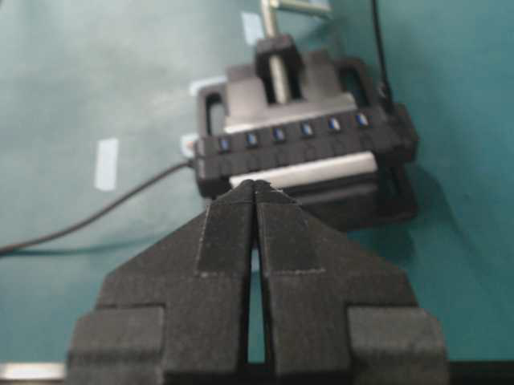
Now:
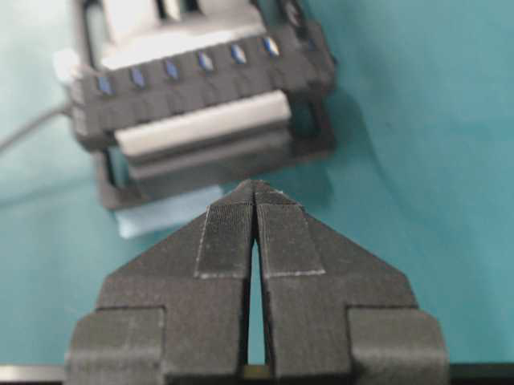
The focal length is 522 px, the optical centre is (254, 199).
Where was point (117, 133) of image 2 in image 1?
[231, 178]
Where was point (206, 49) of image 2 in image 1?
[308, 120]
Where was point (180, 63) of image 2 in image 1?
[286, 130]
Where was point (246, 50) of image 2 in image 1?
[341, 121]
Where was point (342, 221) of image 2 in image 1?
[424, 274]
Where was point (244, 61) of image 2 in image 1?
[339, 129]
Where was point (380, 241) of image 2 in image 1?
[461, 294]
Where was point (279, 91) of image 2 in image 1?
[367, 151]
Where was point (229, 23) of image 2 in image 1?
[327, 105]
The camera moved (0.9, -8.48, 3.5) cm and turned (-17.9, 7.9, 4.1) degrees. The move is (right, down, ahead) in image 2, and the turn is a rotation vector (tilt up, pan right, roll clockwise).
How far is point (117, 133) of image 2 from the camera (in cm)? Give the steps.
Same point in image 1: (231, 178)
Lens distortion: small
With the camera's turn undone = (231, 178) rotated by (17.9, -7.9, -4.1) degrees = (146, 10)
Shift in y = 10 - 133 = -123 px
Pixels from centre = 10 - 199 = -189 px
Depth = (focal length * move down - pixels from centre * move ahead) / shift = (522 * (-8.48) - (-189) * 3.5) / (-123) = (-4426.56 - (-661.5)) / (-123) = -3765.06 / (-123) = 30.6 cm
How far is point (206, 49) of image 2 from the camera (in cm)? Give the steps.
Same point in image 1: (308, 120)
Lens distortion: small
With the camera's turn undone = (308, 120) rotated by (17.9, -7.9, -4.1) degrees = (224, -62)
Shift in y = -62 - 49 = -111 px
Pixels from centre = -62 - 199 = -261 px
Depth = (focal length * move down - pixels from centre * move ahead) / shift = (522 * (-8.48) - (-261) * 3.5) / (-111) = (-4426.56 - (-913.5)) / (-111) = -3513.06 / (-111) = 31.6 cm
